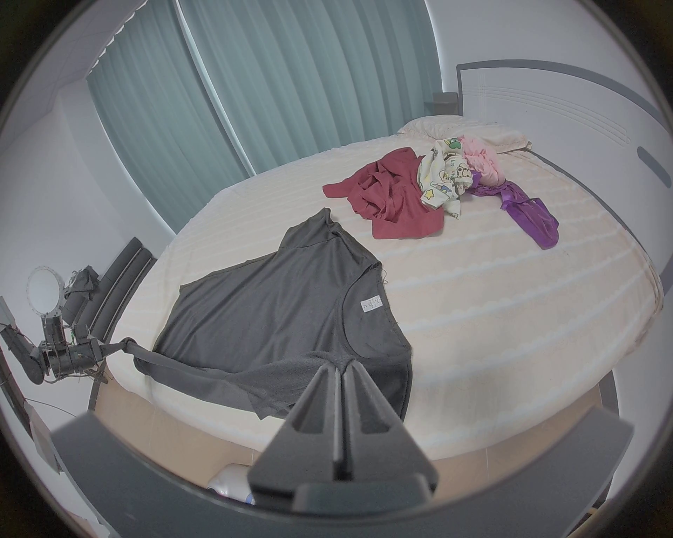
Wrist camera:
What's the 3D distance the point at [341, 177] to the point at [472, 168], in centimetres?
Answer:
47.0cm.
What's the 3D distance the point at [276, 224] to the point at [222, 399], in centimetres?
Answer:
49.2cm.
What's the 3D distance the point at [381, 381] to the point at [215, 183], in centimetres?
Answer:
215.6cm.
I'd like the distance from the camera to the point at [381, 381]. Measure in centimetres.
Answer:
19.5cm.
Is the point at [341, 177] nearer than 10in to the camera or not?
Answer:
No.
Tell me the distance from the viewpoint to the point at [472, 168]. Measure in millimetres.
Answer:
378mm.
